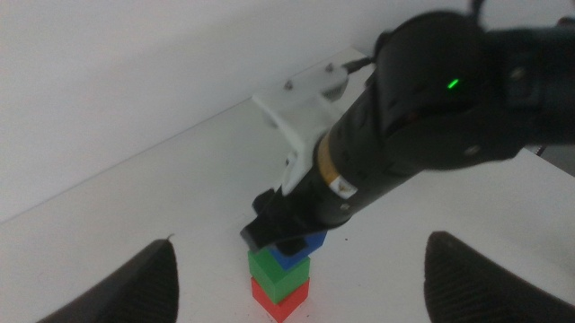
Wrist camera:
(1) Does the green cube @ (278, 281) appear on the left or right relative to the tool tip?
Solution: The green cube @ (278, 281)? left.
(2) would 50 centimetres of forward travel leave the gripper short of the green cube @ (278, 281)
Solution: No
